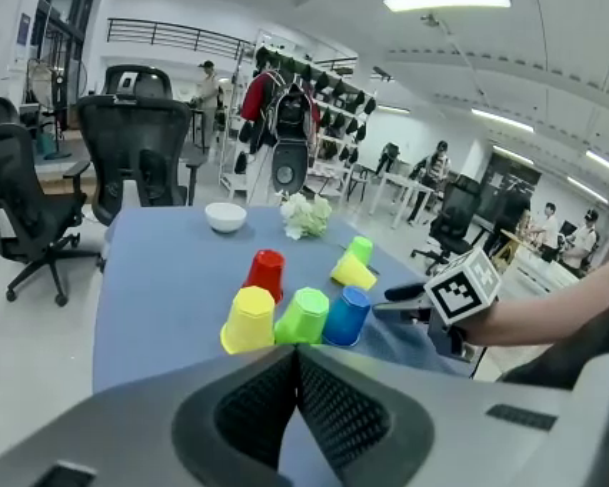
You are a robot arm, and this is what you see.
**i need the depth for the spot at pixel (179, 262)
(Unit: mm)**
Its depth is about 374 mm.

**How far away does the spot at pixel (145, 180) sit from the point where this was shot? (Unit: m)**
Roughly 0.879 m.

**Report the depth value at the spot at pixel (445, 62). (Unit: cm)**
About 237.9 cm from the camera.

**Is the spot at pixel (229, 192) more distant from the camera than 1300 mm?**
Yes

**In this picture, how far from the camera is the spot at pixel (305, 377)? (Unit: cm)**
I'd say 9.7 cm.

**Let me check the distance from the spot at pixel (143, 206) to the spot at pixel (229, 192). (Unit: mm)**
~1880 mm

